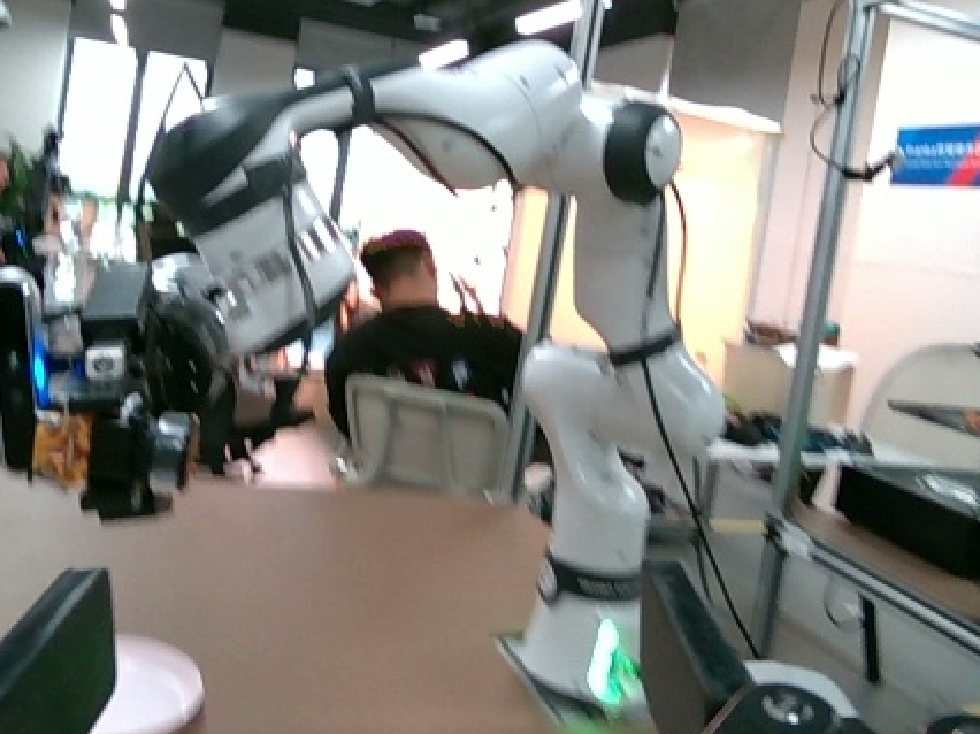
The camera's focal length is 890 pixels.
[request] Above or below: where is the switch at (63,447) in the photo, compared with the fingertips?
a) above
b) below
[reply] a
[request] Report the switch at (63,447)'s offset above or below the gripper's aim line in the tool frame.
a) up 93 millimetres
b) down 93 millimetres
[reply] b
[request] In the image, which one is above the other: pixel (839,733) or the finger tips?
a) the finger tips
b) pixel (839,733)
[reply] a
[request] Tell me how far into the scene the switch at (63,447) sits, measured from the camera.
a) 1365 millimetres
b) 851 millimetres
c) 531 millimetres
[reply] c
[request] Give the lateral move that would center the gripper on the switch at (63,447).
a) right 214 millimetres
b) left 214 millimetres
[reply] b
